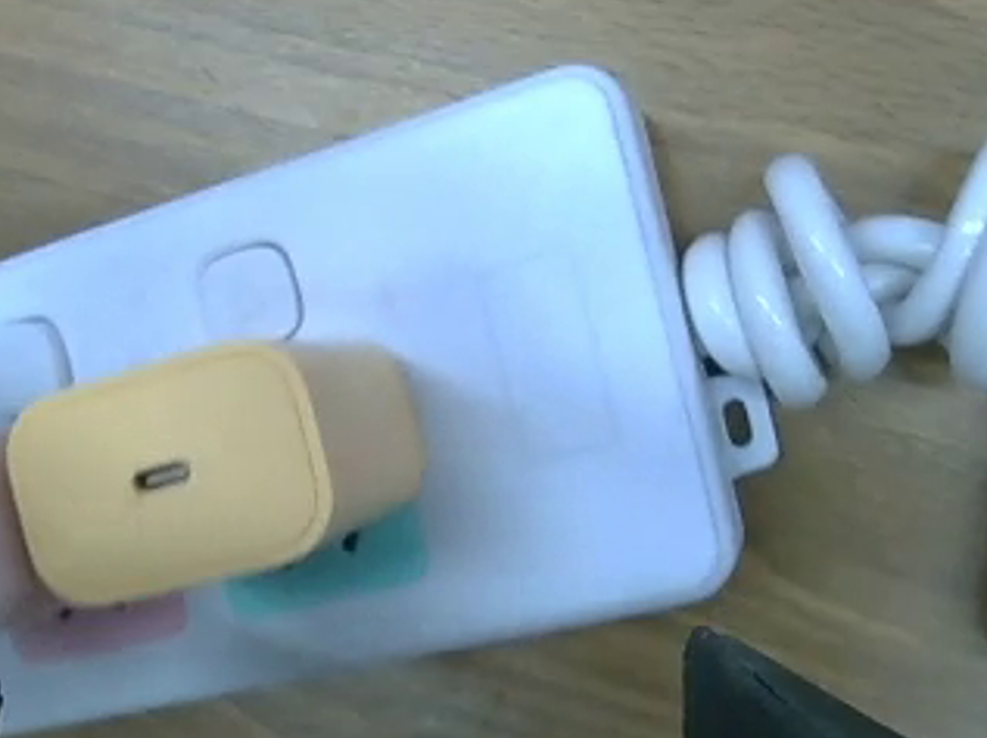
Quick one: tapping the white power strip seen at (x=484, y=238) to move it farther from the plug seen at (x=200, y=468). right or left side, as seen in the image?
left
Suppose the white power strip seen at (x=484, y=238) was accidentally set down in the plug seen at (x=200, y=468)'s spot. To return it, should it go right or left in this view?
right
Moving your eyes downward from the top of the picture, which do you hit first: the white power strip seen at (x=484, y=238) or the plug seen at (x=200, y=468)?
the white power strip
